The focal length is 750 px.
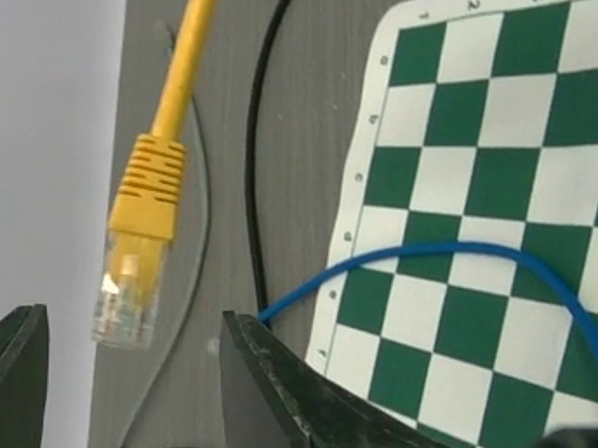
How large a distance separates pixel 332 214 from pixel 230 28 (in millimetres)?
230

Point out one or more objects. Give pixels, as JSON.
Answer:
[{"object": "clear-tipped plug", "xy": [136, 270]}]

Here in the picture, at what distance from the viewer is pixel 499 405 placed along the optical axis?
0.38m

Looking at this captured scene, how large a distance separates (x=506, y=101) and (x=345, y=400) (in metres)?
0.34

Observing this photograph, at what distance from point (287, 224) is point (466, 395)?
18.3cm

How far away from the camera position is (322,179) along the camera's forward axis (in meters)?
0.51

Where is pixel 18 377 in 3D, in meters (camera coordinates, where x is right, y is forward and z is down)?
(-0.040, 0.102, 0.022)

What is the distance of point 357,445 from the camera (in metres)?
0.08

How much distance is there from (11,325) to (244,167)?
0.47m

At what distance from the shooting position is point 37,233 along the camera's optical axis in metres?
0.72

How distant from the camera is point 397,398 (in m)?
0.43

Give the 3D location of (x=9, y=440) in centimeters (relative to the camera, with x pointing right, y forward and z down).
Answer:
(-3.9, 9.6, 2.9)

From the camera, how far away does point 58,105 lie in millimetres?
765

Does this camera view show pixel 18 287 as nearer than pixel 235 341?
No

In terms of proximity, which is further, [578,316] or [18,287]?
[18,287]

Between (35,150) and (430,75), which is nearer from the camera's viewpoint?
(430,75)

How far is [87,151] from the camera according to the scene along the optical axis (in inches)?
30.55

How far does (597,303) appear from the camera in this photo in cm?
35.7
